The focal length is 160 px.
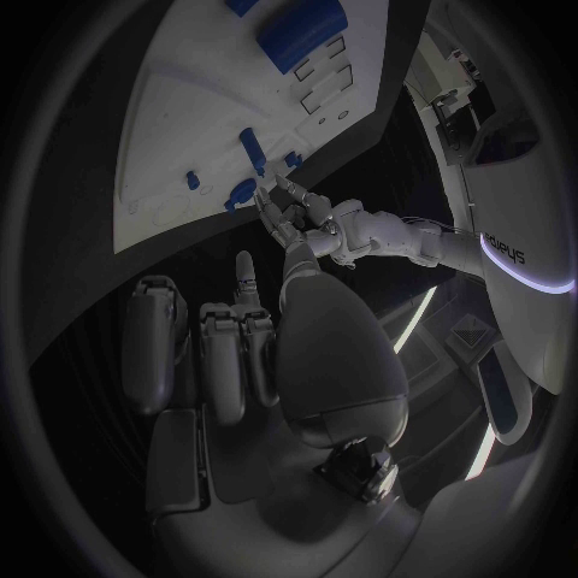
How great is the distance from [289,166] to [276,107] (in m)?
0.143

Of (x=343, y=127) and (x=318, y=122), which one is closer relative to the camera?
(x=318, y=122)

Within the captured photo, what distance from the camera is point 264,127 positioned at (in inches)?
6.25

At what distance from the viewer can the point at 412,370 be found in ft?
7.127

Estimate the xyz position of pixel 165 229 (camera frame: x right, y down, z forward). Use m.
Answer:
(-0.207, -0.082, 0.229)

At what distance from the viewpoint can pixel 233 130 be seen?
134mm

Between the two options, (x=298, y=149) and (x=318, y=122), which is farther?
(x=298, y=149)

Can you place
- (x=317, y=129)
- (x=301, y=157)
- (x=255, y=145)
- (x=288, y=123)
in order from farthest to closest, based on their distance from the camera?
(x=301, y=157), (x=317, y=129), (x=288, y=123), (x=255, y=145)

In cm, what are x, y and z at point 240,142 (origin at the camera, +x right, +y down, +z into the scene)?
(-5.3, -14.0, 16.0)

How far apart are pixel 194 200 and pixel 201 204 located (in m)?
0.027

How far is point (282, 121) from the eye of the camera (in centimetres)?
18.1

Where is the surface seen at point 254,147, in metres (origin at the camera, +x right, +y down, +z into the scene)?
(-0.033, -0.124, 0.151)

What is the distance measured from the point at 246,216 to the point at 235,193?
247mm

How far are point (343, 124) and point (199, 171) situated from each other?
307 millimetres

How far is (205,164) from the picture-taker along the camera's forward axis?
155mm

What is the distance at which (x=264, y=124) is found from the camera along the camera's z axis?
0.155m

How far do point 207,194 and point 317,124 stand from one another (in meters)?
0.214

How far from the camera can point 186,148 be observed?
11.4 centimetres

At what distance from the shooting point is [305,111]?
0.600 feet

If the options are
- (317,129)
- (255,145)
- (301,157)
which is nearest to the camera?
(255,145)

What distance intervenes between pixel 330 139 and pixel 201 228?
360 millimetres

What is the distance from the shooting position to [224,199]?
301mm
